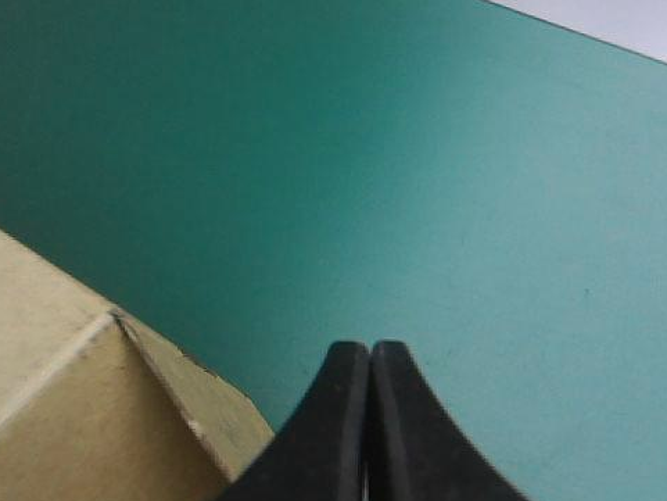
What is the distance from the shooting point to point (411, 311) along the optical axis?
45.3 cm

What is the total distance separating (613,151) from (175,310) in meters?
0.332

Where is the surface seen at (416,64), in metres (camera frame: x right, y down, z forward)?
(0.067, -0.151, 0.546)

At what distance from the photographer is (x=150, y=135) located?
0.530 meters

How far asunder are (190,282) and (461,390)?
0.194 m

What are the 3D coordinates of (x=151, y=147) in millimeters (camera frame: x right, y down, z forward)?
(-138, -78, 525)

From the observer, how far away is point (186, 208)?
50.0 centimetres

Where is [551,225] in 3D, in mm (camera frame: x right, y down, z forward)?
(152, -17, 473)

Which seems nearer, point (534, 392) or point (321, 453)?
point (321, 453)

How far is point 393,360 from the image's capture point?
11.0cm

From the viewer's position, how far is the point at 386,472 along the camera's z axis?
8.7 centimetres

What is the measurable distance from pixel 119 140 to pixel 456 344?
0.296 m

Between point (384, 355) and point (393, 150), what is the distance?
1.348ft

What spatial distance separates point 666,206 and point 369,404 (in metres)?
0.440

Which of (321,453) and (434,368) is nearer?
(321,453)

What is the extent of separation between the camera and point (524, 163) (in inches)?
19.59

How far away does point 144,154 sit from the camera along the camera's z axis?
0.523 meters

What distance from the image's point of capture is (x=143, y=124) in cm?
53.5

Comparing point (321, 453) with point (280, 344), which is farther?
point (280, 344)

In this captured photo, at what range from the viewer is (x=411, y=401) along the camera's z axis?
0.097 meters

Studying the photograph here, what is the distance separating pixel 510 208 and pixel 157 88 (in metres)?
0.293
